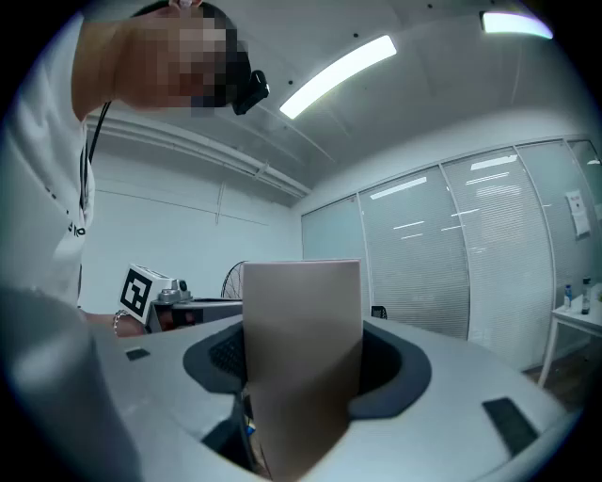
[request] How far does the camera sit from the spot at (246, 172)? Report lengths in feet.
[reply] 6.1
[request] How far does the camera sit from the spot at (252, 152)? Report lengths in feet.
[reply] 7.0
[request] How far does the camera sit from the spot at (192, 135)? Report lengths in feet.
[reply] 3.8
